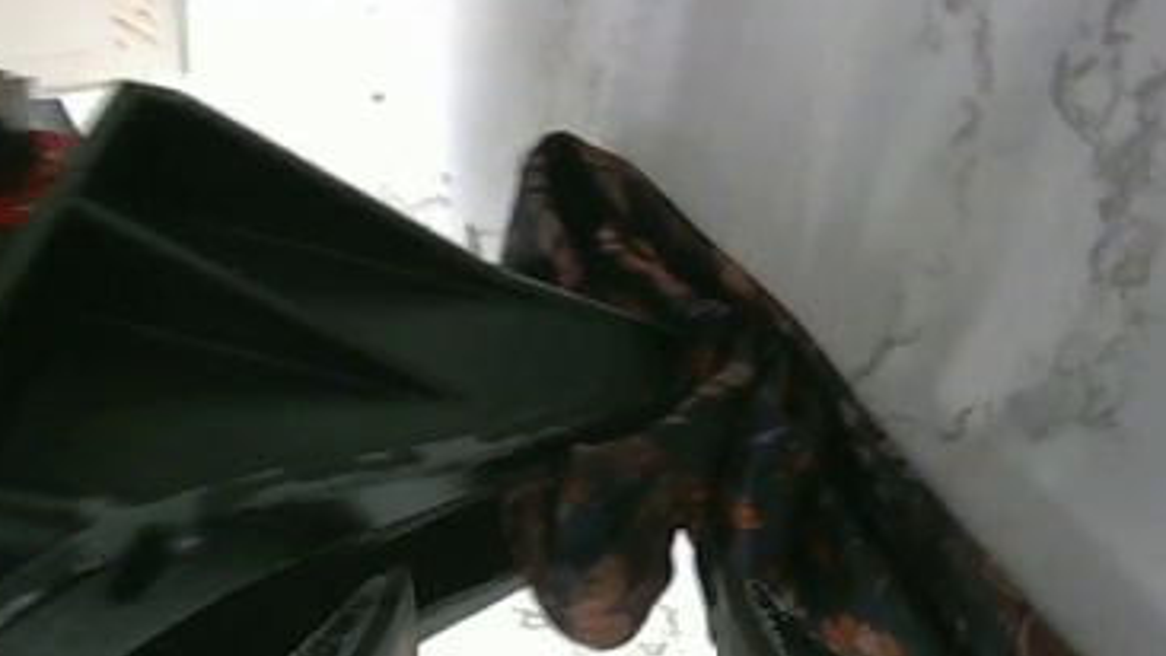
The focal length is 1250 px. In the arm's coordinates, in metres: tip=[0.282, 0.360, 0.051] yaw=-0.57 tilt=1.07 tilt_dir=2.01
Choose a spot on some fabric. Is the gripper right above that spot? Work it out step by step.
Fabric: pixel (769, 466)
Spot straight below the gripper: (567, 603)
Offset right in the picture ≈ 0.002 m
Offset up in the picture ≈ 0.012 m
Picture right, in the arm's axes = (cos(yaw), sin(yaw)) = (cos(-0.57), sin(-0.57)) = (0.842, -0.540)
Picture up, in the arm's axes = (-sin(yaw), cos(yaw)) = (0.540, 0.842)
Move = offset right · picture right + offset up · picture up = 0.002 · (0.842, -0.540) + 0.012 · (0.540, 0.842) = (0.008, 0.009) m
Goal = tip + move = (0.282, 0.360) + (0.008, 0.009) = (0.290, 0.369) m
Length of the move = √(0.008² + 0.009²) = 0.012 m
Lined up (within 0.02 m)? 0.012 < 0.02, so yes
